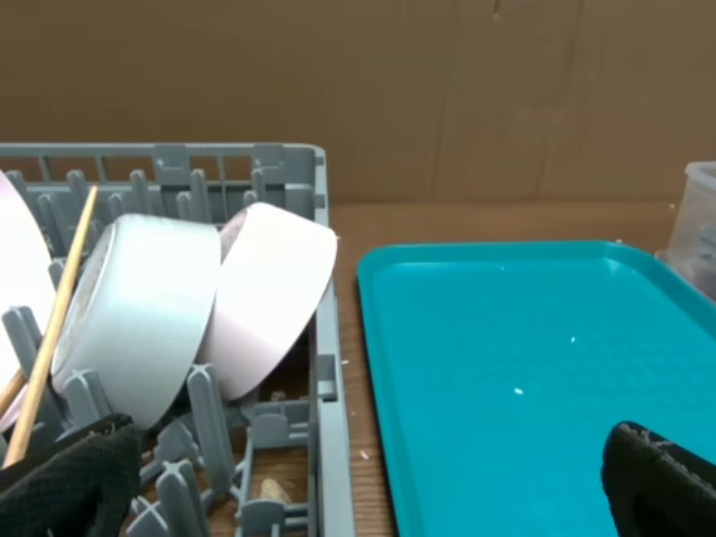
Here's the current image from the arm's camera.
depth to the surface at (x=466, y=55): 21.3 in
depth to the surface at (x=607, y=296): 17.2 in
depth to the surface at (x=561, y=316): 16.1 in
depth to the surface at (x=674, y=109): 23.5 in
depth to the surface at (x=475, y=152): 23.8 in
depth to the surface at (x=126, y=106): 21.4 in
